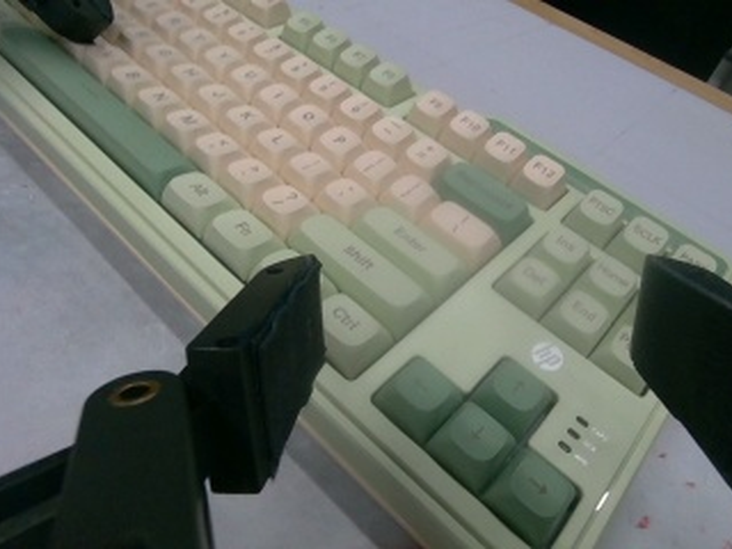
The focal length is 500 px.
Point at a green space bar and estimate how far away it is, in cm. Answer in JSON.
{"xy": [113, 126], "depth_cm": 17.8}
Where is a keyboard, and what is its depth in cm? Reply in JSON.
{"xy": [252, 142], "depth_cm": 18.8}
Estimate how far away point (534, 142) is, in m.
0.22
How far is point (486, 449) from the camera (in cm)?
12.4
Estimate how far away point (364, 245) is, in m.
0.16
